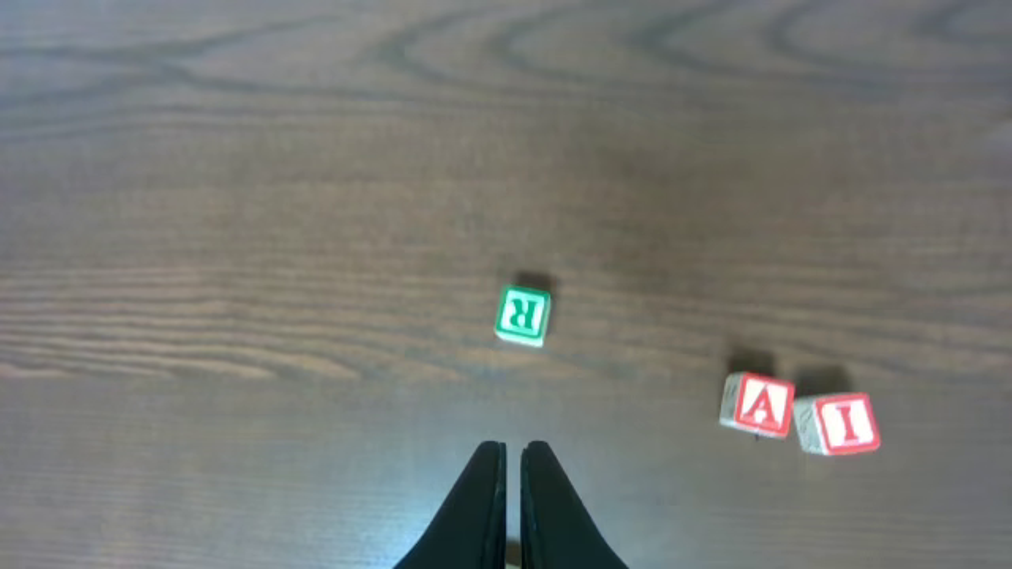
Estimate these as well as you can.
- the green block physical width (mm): 31
